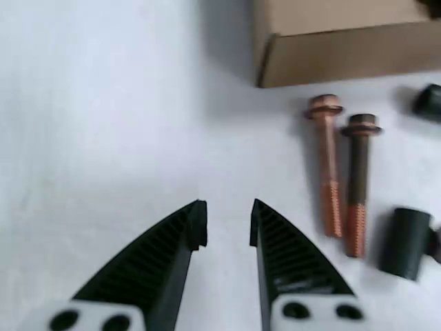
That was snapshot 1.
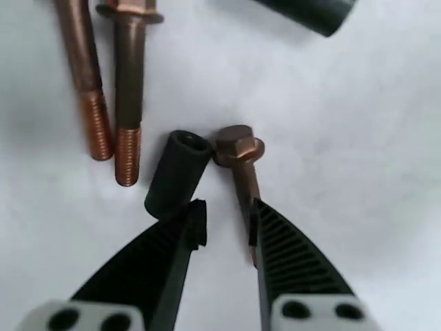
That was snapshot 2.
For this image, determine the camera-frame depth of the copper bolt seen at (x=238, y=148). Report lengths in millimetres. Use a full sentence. The camera sees the copper bolt seen at (x=238, y=148) at a depth of 127 millimeters.
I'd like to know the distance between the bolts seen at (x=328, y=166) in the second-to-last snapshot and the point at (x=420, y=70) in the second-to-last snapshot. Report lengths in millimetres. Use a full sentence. The distance separating the bolts seen at (x=328, y=166) in the second-to-last snapshot and the point at (x=420, y=70) in the second-to-last snapshot is roughly 80 millimeters.
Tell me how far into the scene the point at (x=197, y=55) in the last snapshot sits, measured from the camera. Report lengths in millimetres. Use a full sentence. The point at (x=197, y=55) in the last snapshot is at a depth of 120 millimeters.
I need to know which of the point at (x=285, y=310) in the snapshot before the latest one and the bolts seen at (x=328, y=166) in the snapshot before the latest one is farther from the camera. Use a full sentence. Given the point at (x=285, y=310) in the snapshot before the latest one and the bolts seen at (x=328, y=166) in the snapshot before the latest one, the farther one from the lens is the bolts seen at (x=328, y=166) in the snapshot before the latest one.
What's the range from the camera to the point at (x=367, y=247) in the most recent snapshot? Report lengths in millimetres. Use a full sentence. Measured from the camera, the point at (x=367, y=247) in the most recent snapshot is 158 millimeters away.
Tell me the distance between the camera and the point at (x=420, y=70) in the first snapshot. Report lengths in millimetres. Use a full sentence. The point at (x=420, y=70) in the first snapshot lies at roughly 179 millimeters from the camera.
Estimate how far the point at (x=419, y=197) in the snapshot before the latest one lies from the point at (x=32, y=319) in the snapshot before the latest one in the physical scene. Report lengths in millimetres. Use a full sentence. The 3D distance between the point at (x=32, y=319) in the snapshot before the latest one and the point at (x=419, y=197) in the snapshot before the latest one comes to 182 millimeters.
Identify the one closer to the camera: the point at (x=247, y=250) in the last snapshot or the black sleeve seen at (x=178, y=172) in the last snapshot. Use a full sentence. In the depth comparison of the point at (x=247, y=250) in the last snapshot and the black sleeve seen at (x=178, y=172) in the last snapshot, the closer one is the black sleeve seen at (x=178, y=172) in the last snapshot.
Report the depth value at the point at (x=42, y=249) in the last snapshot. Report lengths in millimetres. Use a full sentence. The z-distance from the camera to the point at (x=42, y=249) in the last snapshot is 160 millimeters.
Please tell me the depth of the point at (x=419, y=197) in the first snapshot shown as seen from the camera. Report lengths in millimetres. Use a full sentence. The point at (x=419, y=197) in the first snapshot shown sits 170 millimeters from the camera.
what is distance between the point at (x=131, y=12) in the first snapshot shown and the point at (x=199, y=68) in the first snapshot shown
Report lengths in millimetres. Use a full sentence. Between the point at (x=131, y=12) in the first snapshot shown and the point at (x=199, y=68) in the first snapshot shown, the distance is 59 millimeters.
